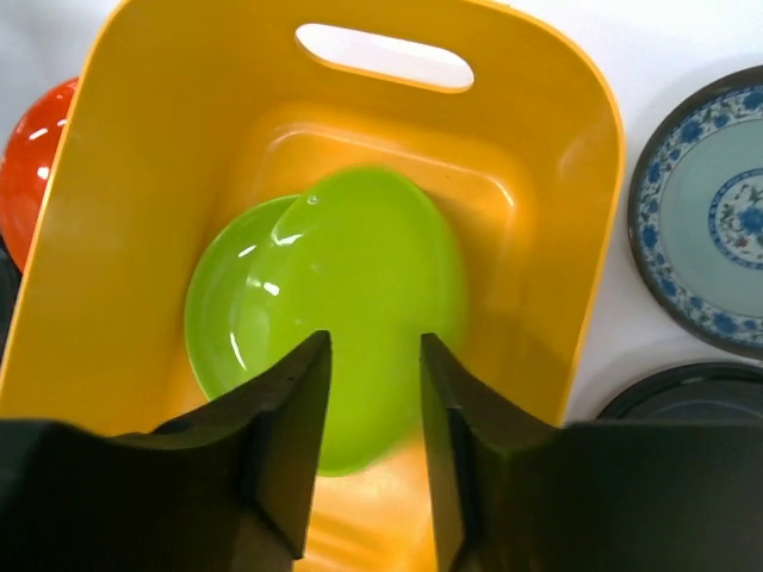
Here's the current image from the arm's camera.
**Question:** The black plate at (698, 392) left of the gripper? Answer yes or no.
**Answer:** no

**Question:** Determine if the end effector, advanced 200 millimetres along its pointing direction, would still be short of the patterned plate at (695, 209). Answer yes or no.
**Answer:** no

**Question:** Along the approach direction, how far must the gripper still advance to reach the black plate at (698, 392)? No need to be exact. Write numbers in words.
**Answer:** thirty-two millimetres

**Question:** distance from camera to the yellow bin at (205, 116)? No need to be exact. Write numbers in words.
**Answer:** two hundred thirty-five millimetres

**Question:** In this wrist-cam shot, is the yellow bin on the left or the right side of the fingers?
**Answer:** left

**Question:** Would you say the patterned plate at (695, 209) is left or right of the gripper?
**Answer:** right

